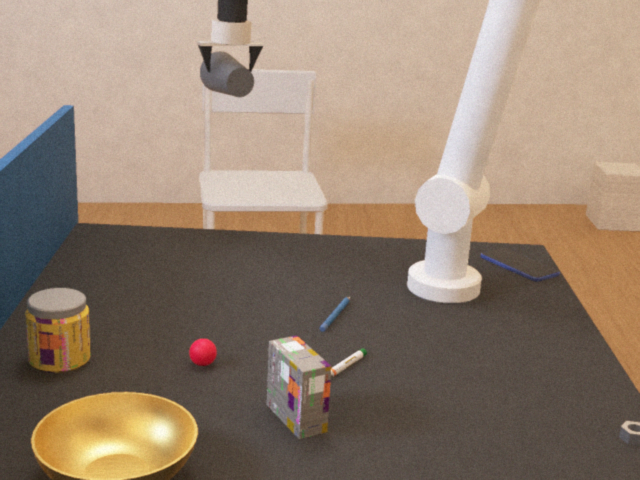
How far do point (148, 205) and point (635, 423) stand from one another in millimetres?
3587

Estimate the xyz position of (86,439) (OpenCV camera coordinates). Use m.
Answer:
(-0.289, 0.247, 1.162)

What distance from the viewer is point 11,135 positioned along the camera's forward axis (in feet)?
14.514

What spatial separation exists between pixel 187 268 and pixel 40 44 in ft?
9.577

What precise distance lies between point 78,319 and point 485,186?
73.8 centimetres

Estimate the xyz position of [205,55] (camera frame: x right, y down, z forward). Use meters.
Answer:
(-0.213, -0.344, 1.750)

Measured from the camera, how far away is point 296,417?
1215 millimetres

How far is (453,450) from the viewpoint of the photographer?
3.974 feet

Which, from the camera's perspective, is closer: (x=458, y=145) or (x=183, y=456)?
(x=183, y=456)

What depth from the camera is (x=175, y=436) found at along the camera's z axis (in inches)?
45.61

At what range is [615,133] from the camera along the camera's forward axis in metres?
4.877

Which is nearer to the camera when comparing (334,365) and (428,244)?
(334,365)

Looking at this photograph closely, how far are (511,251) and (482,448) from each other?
0.736 m

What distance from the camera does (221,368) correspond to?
4.543ft

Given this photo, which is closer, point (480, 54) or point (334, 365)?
point (334, 365)

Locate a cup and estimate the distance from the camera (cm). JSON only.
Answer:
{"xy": [227, 75], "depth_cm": 173.4}

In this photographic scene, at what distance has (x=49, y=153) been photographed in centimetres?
170.1

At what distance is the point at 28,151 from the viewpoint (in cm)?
157.0

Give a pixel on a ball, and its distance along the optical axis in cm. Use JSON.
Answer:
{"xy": [203, 352], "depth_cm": 136.7}
